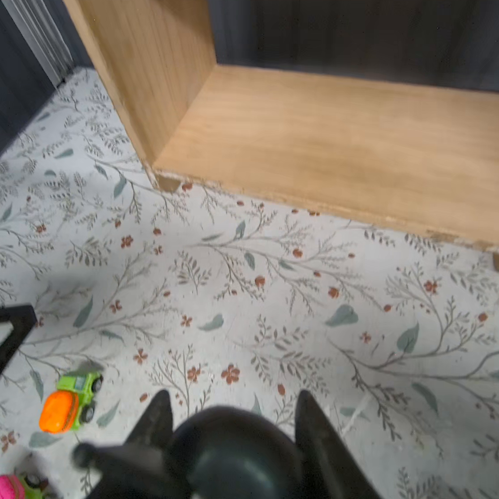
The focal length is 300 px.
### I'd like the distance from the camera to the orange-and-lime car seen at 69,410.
~25.7 centimeters

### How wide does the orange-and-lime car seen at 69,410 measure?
~4.0 centimeters

